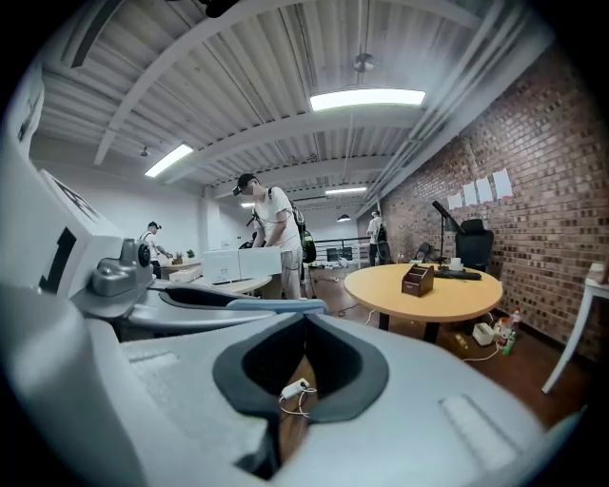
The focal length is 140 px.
**Question:** Estimate the true distance between point (304, 240) and point (274, 159). Use m. Leave out the unit.
**Answer:** 2.56

**Question:** Looking at this photo, what's the depth of point (304, 240)? Use m. Leave out the unit.
**Answer:** 1.69

**Question:** Would you say point (287, 292) is behind point (409, 286), depth-wise, from the camera's view? True or false?
**Answer:** True

**Question:** please estimate depth for point (274, 159)
Use m. Leave out the unit.
**Answer:** 3.13

**Question:** What's the as-the-crow-flies distance from point (287, 292) to point (208, 165)? Use m. Leave out the unit.
**Answer:** 3.48

**Question:** Measured from the camera, is point (207, 232) farther than point (342, 151)? True or false?
**Answer:** True

